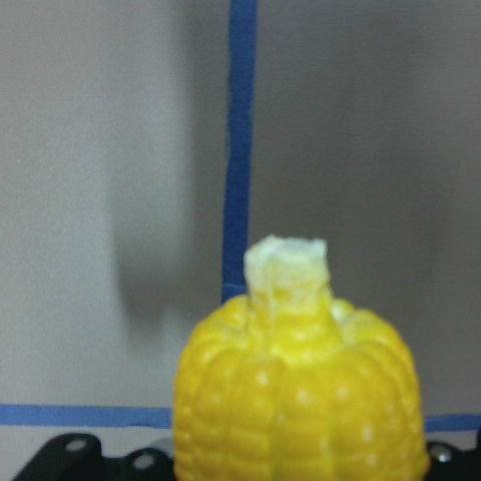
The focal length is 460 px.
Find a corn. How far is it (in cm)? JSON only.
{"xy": [298, 402], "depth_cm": 9.4}
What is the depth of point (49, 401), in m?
0.197
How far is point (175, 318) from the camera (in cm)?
19.0
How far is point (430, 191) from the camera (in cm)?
18.3
